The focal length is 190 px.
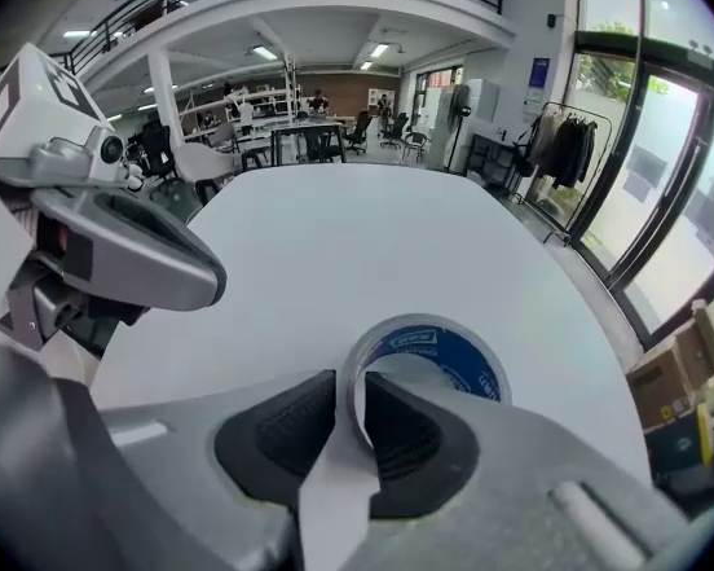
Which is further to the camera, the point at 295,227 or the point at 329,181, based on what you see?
the point at 329,181

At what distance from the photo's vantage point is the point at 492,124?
2231 millimetres

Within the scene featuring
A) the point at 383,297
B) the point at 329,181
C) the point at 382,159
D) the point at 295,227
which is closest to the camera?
the point at 383,297

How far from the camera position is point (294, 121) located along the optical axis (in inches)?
95.33

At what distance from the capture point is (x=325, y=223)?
0.864 ft

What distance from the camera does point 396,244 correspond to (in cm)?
24.0

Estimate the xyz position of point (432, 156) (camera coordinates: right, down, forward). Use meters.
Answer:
(1.537, -2.586, 3.353)

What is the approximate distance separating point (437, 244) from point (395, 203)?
112mm

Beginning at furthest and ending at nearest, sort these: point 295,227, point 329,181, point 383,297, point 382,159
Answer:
1. point 382,159
2. point 329,181
3. point 295,227
4. point 383,297

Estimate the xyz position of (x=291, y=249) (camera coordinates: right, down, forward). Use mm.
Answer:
(-79, -43, 226)

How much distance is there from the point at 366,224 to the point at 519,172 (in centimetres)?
314.2

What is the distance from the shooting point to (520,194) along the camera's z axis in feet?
7.387

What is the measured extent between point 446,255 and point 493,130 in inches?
148.12

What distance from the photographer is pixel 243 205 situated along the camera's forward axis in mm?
288

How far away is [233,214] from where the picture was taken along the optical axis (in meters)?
0.270

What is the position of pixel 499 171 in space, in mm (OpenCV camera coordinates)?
(2160, -1684, 2304)

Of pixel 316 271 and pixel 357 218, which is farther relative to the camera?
pixel 357 218

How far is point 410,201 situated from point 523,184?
3.217m

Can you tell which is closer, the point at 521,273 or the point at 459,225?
the point at 521,273

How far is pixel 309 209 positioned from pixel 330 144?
144.16 inches

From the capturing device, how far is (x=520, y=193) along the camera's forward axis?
224.0 cm

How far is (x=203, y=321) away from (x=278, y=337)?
8.1 cm

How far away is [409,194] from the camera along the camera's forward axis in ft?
1.090
